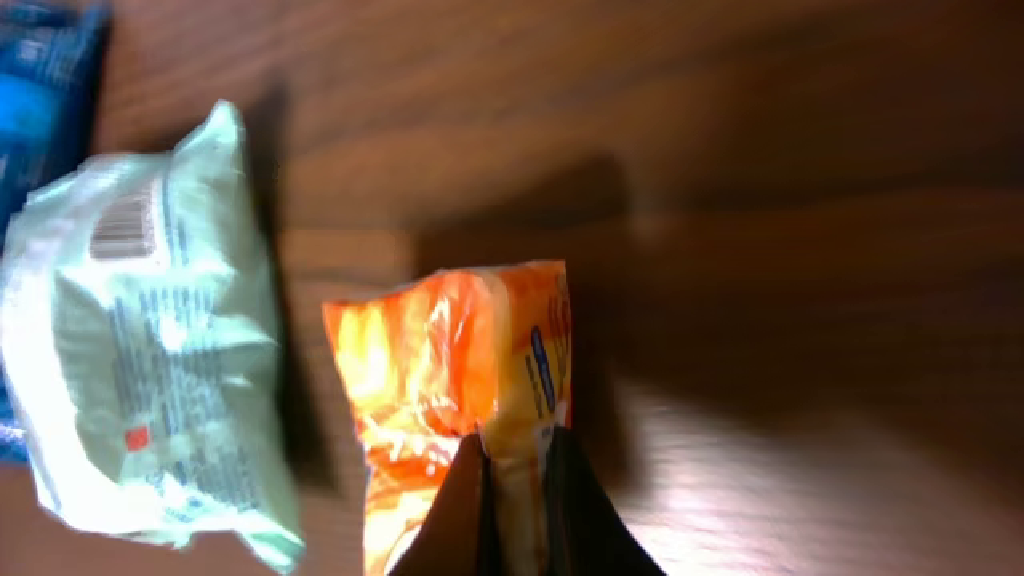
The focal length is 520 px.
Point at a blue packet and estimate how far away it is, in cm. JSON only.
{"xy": [52, 39], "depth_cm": 17.0}
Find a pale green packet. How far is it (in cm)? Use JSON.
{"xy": [140, 325], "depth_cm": 13.0}
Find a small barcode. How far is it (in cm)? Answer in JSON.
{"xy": [122, 234], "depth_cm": 12.5}
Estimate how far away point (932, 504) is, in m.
0.093
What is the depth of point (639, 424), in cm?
11.4
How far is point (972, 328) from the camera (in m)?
0.088
